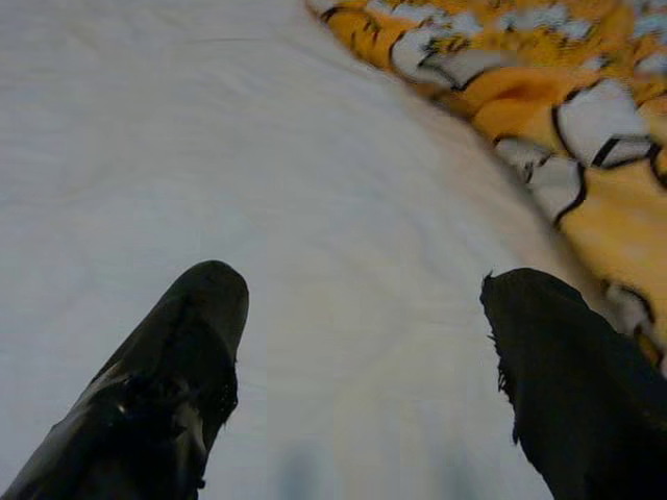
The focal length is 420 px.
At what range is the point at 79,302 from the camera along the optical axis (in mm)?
248

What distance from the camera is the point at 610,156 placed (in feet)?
0.93

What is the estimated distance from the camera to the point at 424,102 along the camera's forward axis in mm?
474

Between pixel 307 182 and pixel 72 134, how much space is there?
212 millimetres

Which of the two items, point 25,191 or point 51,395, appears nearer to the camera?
point 51,395

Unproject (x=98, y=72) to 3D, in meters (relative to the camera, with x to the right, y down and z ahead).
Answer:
(-0.256, -0.188, 0.458)

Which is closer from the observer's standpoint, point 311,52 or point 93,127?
point 93,127

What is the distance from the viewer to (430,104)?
1.546 ft

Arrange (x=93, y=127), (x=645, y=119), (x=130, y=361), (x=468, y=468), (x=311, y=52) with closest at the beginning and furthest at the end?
(x=130, y=361), (x=468, y=468), (x=645, y=119), (x=93, y=127), (x=311, y=52)

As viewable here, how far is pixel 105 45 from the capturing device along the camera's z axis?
51.0 centimetres

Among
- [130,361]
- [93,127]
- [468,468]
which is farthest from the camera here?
[93,127]

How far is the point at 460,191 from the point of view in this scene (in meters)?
0.36

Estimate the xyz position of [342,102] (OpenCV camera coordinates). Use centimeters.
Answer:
(0.9, -15.4, 45.5)

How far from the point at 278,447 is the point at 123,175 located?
0.24 meters

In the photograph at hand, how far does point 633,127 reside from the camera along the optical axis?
0.29m

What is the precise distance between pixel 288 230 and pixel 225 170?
0.09m

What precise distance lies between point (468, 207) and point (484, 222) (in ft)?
0.06

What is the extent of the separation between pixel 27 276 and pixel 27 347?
5.3 cm

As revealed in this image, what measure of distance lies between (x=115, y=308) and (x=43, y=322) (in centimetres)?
3.7

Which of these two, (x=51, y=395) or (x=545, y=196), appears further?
(x=545, y=196)

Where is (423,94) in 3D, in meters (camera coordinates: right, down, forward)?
(0.101, -0.170, 0.477)

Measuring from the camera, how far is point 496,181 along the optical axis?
0.37 m

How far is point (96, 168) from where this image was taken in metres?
0.34
